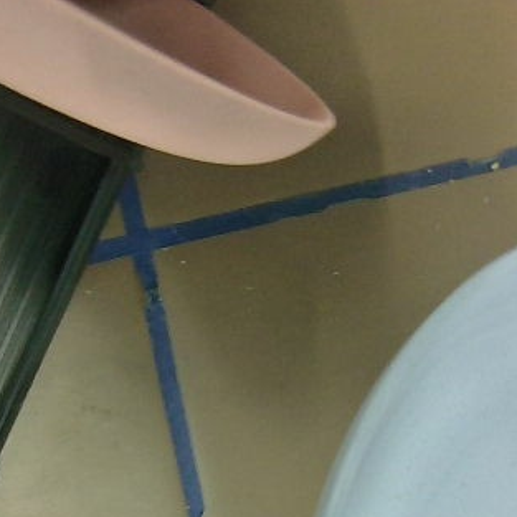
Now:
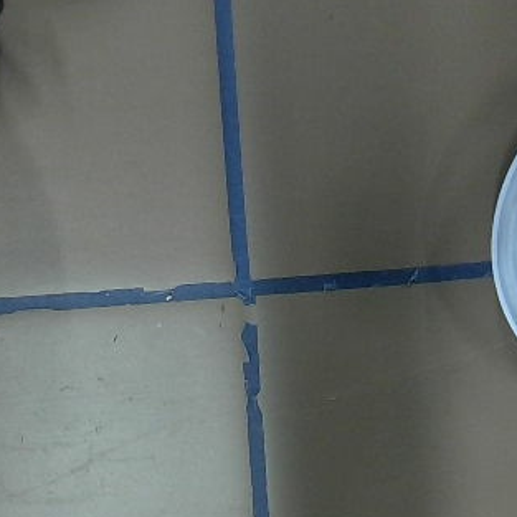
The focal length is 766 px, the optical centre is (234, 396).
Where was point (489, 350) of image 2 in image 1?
out of view
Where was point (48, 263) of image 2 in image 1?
[362, 139]
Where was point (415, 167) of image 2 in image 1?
out of view
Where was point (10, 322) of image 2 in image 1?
[320, 222]
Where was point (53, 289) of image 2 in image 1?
[368, 173]
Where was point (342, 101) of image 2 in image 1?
out of view
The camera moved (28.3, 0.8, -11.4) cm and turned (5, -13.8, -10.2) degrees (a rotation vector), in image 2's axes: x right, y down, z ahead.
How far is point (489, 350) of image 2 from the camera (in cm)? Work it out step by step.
Same point in image 1: out of view, so can't triangulate
Depth ≈ 48.2 cm
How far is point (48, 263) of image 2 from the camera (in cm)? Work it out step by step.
Same point in image 1: (362, 139)
Lens distortion: small
With the camera's turn undone = (362, 139) rotated by (-5, 13.8, 10.2) degrees = (598, 239)
Disparity in x = 598 − 48 = 550 px
Pixels from centre = 598 − 234 = 364 px
Depth = (focal length × move right − pixels from centre × move ahead) / disparity = (766 × 28.3 − 364 × (-11.4)) / 550 = (21677.8 − (-4149.6)) / 550 = 25827.4 / 550 = 47.0 cm
